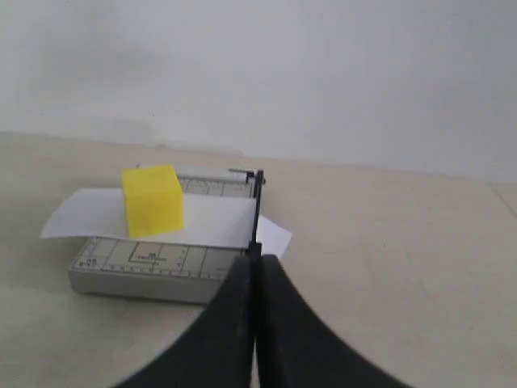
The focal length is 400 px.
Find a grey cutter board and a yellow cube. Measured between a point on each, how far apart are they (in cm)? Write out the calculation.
Grey cutter board: at (187, 274), depth ≈ 41.2 cm
Yellow cube: at (153, 194), depth ≈ 43.6 cm
Gap in the image plane ≈ 9.1 cm
Depth gap = 43.6 - 41.2 = 2.4 cm
Straight-line distance = √(gap in the image plane² + depth gap²) = √(9.1² + 2.4²) = 9.4 cm
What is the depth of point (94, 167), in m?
0.667
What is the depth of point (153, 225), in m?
0.457
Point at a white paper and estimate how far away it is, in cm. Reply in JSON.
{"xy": [218, 221], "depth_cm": 49.3}
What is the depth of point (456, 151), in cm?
68.3
